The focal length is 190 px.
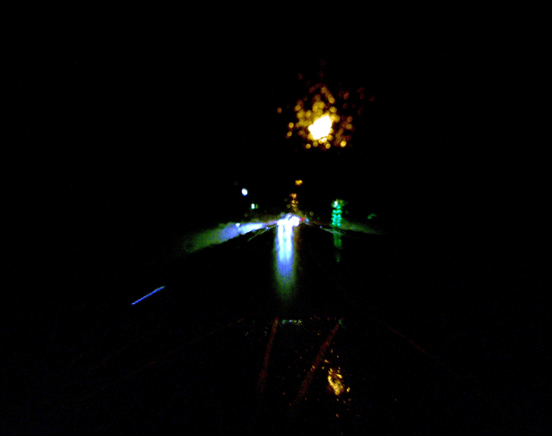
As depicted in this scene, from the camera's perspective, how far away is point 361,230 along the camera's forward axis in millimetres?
16060

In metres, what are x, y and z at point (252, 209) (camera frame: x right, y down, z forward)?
(-3.02, -1.33, 23.64)

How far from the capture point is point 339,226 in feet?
75.5

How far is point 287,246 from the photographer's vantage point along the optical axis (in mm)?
11222

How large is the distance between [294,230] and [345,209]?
624cm

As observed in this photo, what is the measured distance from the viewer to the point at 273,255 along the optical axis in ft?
28.6

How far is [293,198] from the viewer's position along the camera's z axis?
3277 centimetres

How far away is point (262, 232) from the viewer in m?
21.5

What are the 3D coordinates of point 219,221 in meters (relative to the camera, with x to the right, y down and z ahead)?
(-3.55, 0.09, 11.92)

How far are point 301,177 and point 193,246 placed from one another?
10910mm

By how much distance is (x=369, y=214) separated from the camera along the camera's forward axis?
14658 millimetres

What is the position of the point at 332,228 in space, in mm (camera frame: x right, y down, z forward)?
(6394, 972, 22505)

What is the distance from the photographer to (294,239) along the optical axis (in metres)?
14.6

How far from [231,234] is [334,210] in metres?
15.9

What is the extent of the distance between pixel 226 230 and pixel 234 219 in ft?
8.33

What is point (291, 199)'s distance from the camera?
3721cm
